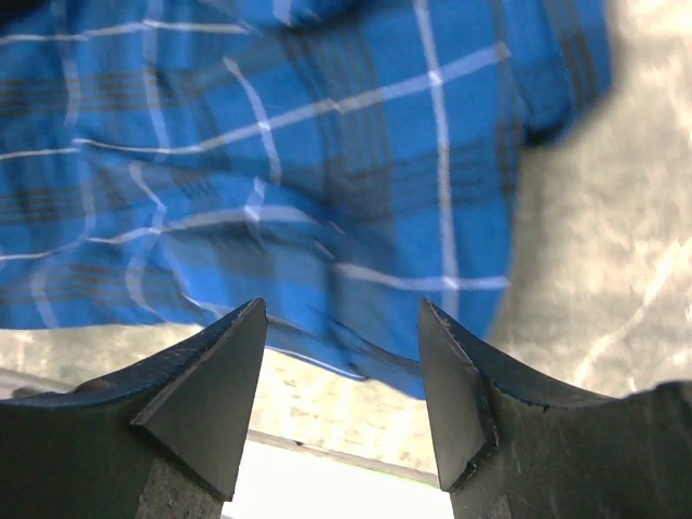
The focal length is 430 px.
What's the distance between the spot at pixel <188, 357> and the blue shirt near <325, 162>?
=> 224 mm
What's the distance to the blue shirt near <325, 162> from the camera position?
=> The camera is 297 mm from the blue shirt near <325, 162>.
Estimate depth: the spot at pixel <195, 35>.
=> It's 341 mm away.
i need the depth for the spot at pixel <297, 161>
=> Maybe 309 mm.
is the spot at pixel <119, 133> more distant from the lens than the spot at pixel <396, 355>
=> Yes
which is deeper the spot at pixel <584, 128> or the spot at pixel <188, 357>
=> The spot at pixel <584, 128> is further away.
Less than 500 mm from the camera: is that where the spot at pixel <598, 198> is?
=> Yes
Estimate the true distance between the spot at pixel <396, 355> and the spot at pixel <297, 161>.
=> The distance is about 154 mm.
